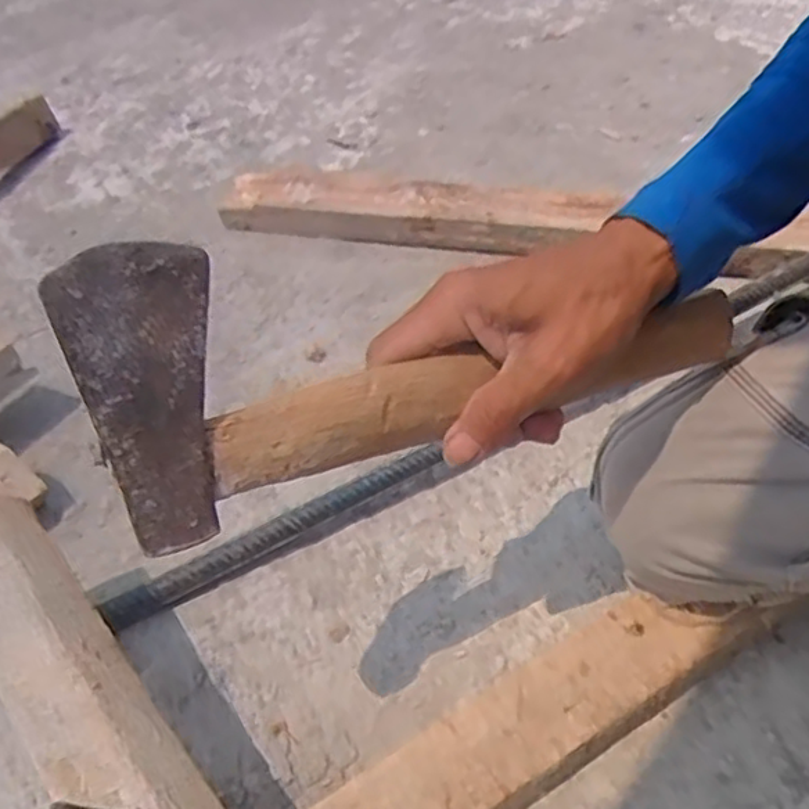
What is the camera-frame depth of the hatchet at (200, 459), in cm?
35.9
